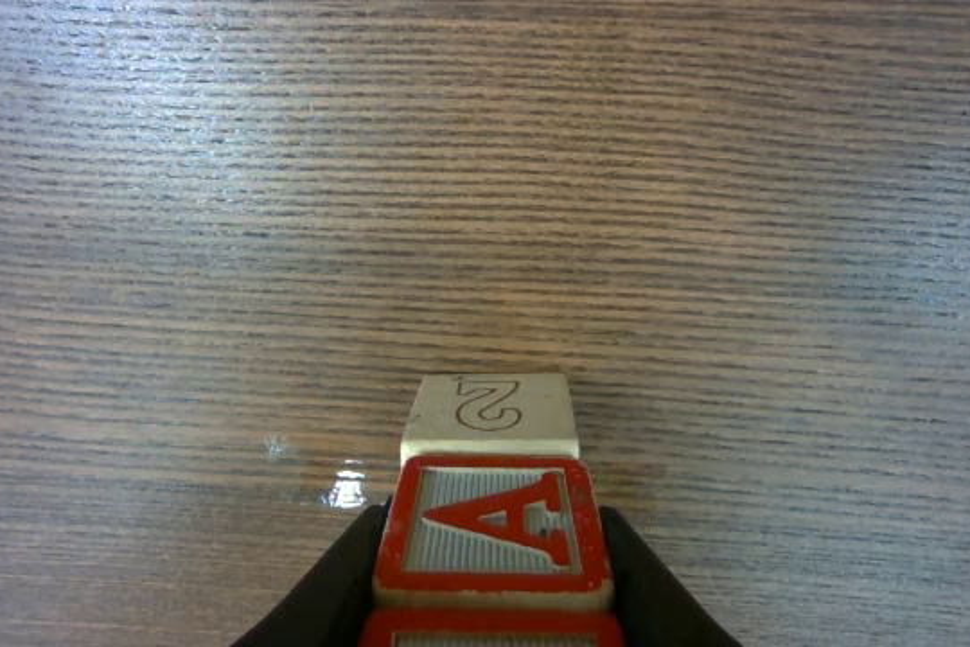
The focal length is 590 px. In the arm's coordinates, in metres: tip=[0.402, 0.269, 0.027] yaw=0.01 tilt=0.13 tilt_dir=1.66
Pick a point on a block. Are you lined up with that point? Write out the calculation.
Block: at (484, 414)
Where the gripper would land: (497, 431)
Error right in the picture ≈ -0.003 m
Error up in the picture ≈ 0.013 m
Picture right, in the arm's axes = (cos(yaw), sin(yaw)) = (cos(0.01), sin(0.01)) = (1.000, 0.010)
Picture up, in the arm's axes = (-sin(yaw), cos(yaw)) = (-0.010, 1.000)
Move = error right · picture right + error up · picture up = -0.003 · (1.000, 0.010) + 0.013 · (-0.010, 1.000) = (-0.003, 0.013) m
Goal = tip + move = (0.402, 0.269) + (-0.003, 0.013) = (0.399, 0.282) m
Distance to move = √((-0.003)² + 0.013²) = 0.013 m
Lined up (within 0.02 m)? 0.013 < 0.02, so yes
